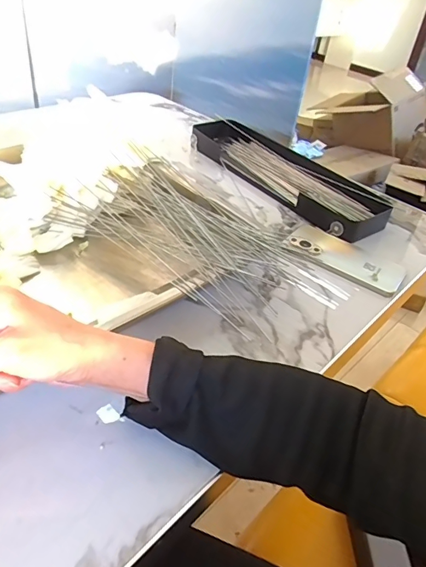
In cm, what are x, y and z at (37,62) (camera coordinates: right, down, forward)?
(-46.4, -58.5, 114.5)

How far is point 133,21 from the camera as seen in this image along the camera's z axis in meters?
1.219

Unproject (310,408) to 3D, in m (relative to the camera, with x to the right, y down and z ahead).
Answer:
(0.077, 0.098, 0.343)

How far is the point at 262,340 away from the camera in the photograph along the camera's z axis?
0.456 metres

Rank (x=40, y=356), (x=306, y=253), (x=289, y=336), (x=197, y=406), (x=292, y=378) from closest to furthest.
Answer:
1. (x=40, y=356)
2. (x=197, y=406)
3. (x=292, y=378)
4. (x=289, y=336)
5. (x=306, y=253)

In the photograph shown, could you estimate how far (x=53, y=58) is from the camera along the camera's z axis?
1.159 m

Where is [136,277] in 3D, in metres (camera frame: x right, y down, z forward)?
(-0.096, -0.008, 0.547)

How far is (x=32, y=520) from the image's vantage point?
0.305 metres

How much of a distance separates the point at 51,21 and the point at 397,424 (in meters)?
1.241

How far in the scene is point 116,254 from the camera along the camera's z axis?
0.541 meters

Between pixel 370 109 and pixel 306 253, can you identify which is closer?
pixel 306 253

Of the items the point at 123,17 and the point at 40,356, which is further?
the point at 123,17

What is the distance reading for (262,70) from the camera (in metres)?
1.181

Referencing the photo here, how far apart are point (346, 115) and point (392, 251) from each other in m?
2.156

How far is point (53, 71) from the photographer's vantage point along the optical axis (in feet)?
3.847

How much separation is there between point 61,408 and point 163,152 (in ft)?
1.916

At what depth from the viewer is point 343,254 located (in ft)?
1.927

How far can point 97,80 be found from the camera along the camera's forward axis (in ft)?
4.149

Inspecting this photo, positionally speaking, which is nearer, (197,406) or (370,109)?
(197,406)

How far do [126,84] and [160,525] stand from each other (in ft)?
4.158

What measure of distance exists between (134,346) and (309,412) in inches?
5.72

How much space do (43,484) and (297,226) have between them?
46.1 cm

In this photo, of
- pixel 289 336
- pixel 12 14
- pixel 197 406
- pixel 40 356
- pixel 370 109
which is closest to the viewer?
pixel 40 356
